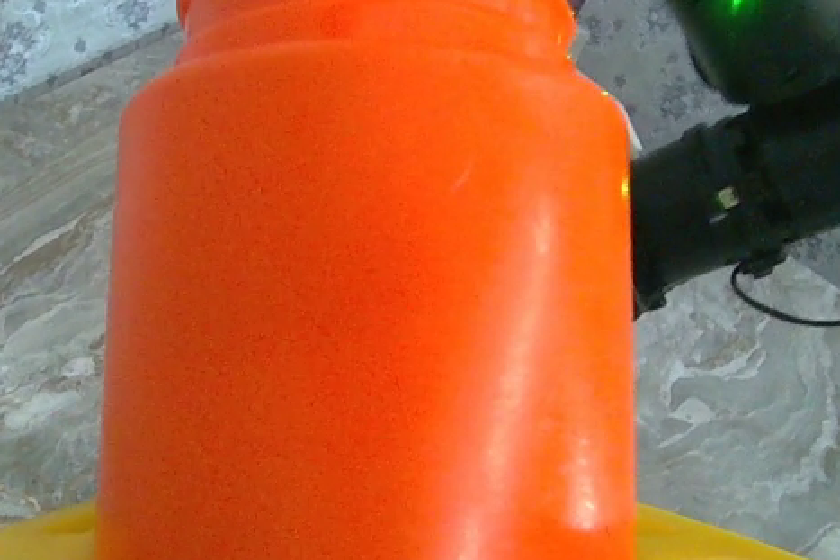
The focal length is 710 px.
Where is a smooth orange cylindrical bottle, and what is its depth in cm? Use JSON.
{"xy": [367, 481], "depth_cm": 5.2}
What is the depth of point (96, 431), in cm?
38.0
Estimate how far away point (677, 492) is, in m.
0.444
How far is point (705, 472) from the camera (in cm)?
45.9
